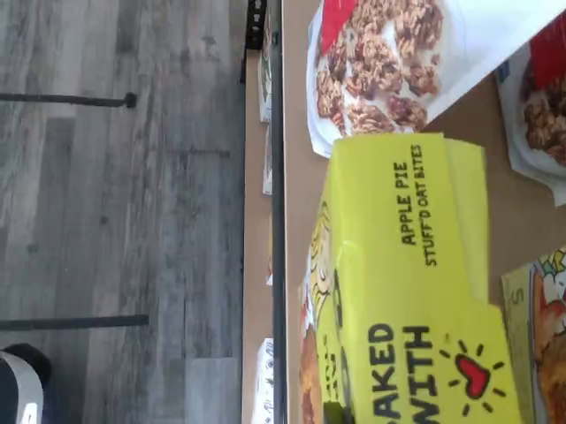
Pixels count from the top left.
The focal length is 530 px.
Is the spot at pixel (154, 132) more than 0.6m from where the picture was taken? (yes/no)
yes
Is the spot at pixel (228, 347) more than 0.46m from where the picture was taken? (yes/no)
yes
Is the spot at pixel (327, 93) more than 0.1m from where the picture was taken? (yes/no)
yes
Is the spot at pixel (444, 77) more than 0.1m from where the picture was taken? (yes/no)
yes
